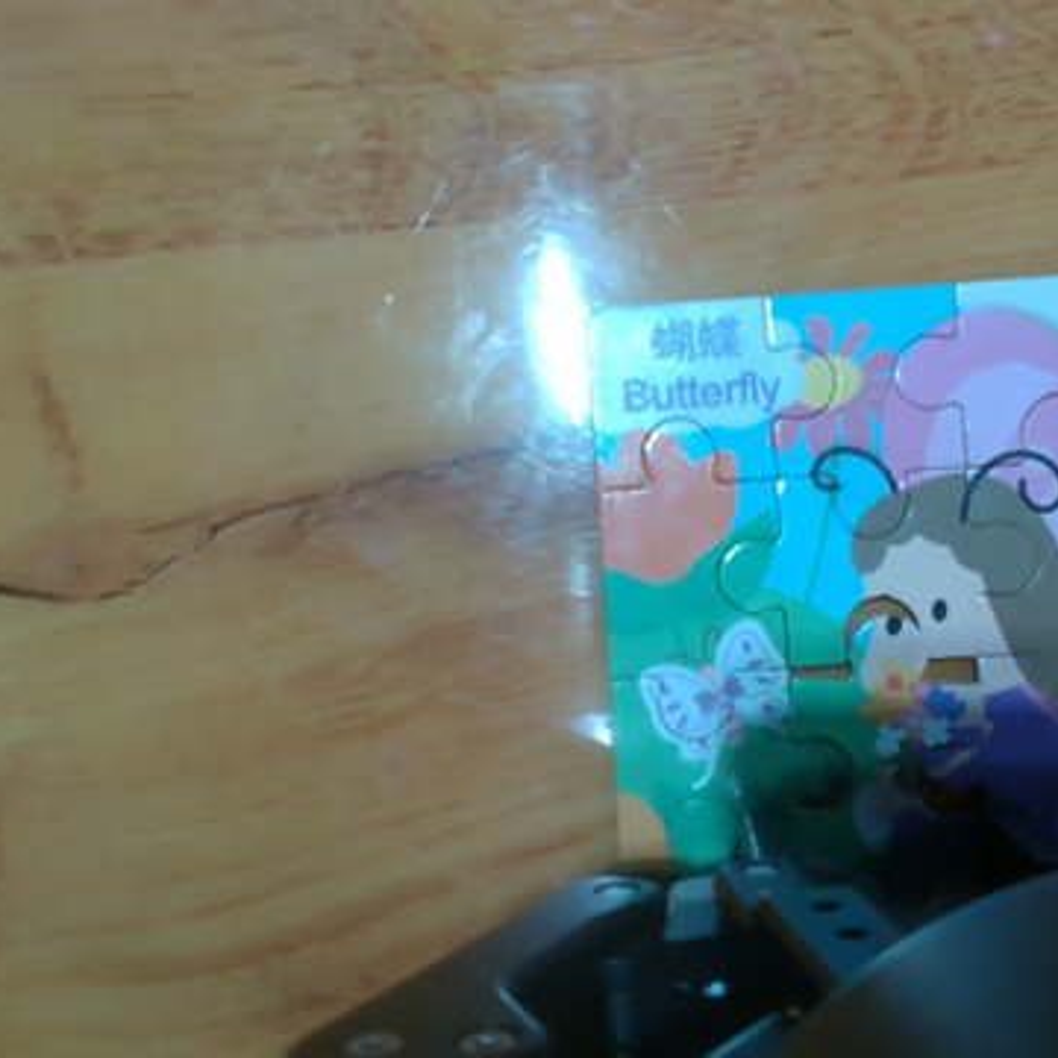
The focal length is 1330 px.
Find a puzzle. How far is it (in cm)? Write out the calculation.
Location: (977, 504)
Endpoints: (963, 284), (993, 821)
Span in pixels = sqrt((993 - 963)^2 + (821 - 284)^2) = 538 px
Physical span: about 8.5 cm
Depth = focal length * physical span / span in pixels = 1330 * 8.5 / 538 = 21.0 cm
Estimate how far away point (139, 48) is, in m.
0.216
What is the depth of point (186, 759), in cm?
21.8
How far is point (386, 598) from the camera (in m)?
0.217
